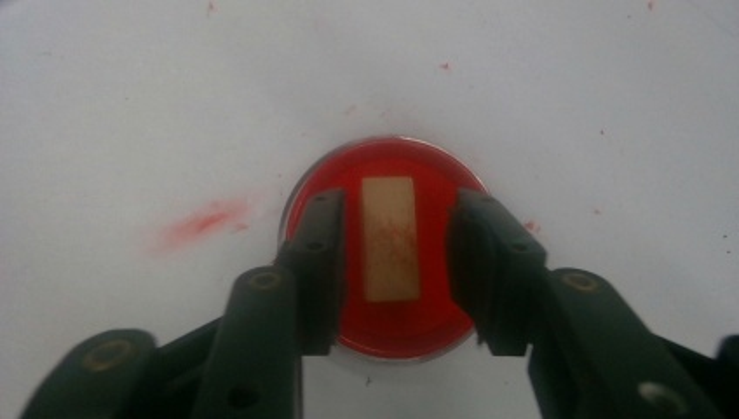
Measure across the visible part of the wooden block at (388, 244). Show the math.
Physical size ≈ 3.4 cm
Edges: (385, 179), (392, 301)
Size in pixels = √((392 - 385)² + (301 - 179)²) = 122 px
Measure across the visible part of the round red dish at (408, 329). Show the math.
Physical size ≈ 7.5 cm
Edges: (369, 355), (389, 138)
Size in pixels = √((389 - 369)² + (355 - 138)²) = 218 px
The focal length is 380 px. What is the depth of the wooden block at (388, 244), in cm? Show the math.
Distance = focal length · physical size / size in pixels = 380 · 3.4 / 122 = 10.6 cm
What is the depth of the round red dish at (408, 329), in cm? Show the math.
Distance = focal length · physical size / size in pixels = 380 · 7.5 / 218 = 13.1 cm
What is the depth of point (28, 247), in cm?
13.3
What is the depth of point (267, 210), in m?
0.144
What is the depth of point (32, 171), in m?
0.138
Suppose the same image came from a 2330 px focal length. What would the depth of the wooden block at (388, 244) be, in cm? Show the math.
Distance = focal length · physical size / size in pixels = 2330 · 3.4 / 122 = 64.9 cm
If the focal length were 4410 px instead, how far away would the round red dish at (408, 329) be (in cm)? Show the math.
Distance = focal length · physical size / size in pixels = 4410 · 7.5 / 218 = 151.7 cm
